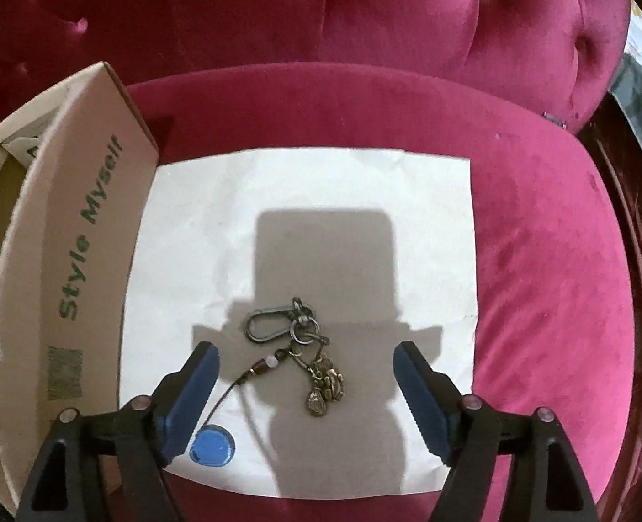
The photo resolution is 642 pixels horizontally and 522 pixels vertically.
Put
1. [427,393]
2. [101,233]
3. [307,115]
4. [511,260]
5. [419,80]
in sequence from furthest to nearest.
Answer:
[419,80] > [307,115] > [511,260] > [101,233] > [427,393]

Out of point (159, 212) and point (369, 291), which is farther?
point (159, 212)

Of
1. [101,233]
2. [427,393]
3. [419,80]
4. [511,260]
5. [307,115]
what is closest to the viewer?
[427,393]

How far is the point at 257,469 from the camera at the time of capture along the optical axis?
0.14 meters

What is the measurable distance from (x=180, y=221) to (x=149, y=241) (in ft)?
0.10

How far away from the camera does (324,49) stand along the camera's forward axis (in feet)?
0.85

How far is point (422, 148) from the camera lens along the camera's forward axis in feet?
0.70

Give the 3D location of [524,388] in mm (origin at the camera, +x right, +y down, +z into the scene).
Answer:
(155, 94, 154)

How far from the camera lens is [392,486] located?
0.433ft

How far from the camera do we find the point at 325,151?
0.19 meters

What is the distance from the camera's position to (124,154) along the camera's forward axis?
0.16 meters

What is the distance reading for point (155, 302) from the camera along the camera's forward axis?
17.2 centimetres

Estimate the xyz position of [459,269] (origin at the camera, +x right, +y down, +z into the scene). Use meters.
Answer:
(0.095, 0.005, 0.175)

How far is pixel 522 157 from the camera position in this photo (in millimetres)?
220

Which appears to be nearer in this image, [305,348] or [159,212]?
[305,348]

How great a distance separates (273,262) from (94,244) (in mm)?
122

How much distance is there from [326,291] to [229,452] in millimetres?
120

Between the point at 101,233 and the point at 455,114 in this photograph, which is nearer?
the point at 101,233

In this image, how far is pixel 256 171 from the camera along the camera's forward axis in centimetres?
19.5

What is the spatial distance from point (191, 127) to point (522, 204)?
31.2cm

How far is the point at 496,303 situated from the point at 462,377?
60 millimetres

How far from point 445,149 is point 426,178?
2.34 inches

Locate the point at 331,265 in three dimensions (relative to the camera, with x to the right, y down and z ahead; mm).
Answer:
(6, 3, 177)
